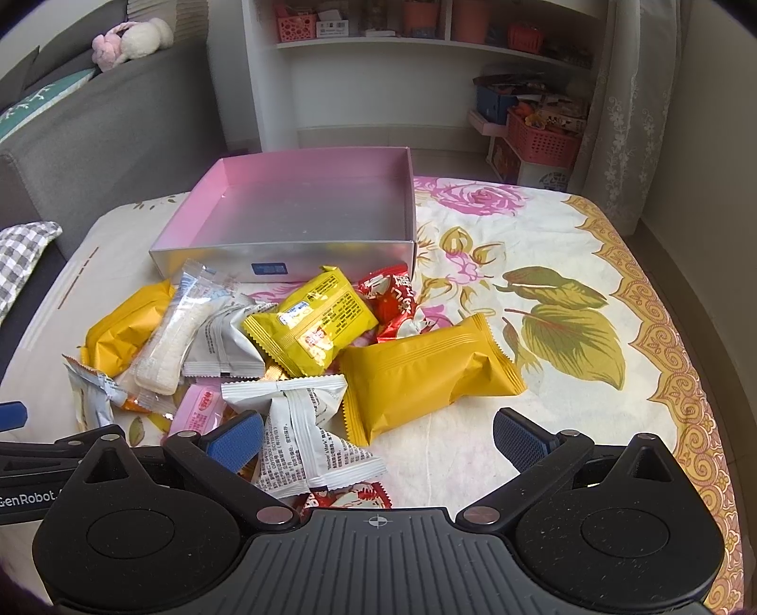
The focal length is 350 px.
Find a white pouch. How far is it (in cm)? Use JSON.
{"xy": [303, 458], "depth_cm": 16.8}
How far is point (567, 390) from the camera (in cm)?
24.2
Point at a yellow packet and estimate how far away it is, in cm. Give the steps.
Pixel: (324, 314)
Opposite edges: (288, 296), (334, 357)
Size in the image = √((334 - 288)² + (357 - 296)²) = 76 px
Actual size ≈ 5.2 cm
Distance from the camera = focal length × actual size / size in the image = 350 × 5.2 / 76 = 23.9 cm
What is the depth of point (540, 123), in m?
0.737
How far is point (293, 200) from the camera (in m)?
0.392
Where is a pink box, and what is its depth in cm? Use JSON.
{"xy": [272, 216], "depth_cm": 37.3}
